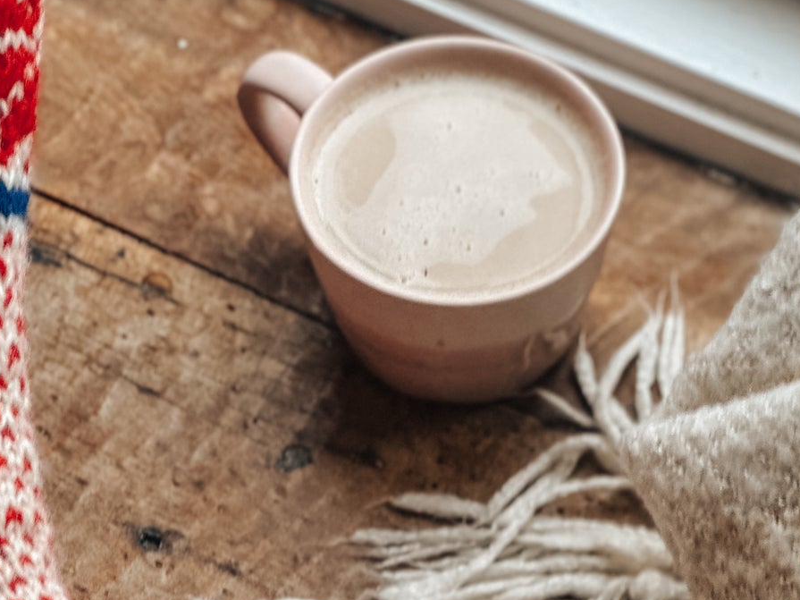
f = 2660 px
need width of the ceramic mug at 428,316 0.096 metres
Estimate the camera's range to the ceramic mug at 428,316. 0.736 metres
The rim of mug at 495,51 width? 0.095 metres
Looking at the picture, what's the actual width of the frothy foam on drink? 0.081 metres
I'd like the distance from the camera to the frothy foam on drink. 0.757 metres
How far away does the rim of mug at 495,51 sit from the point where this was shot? 0.772 metres
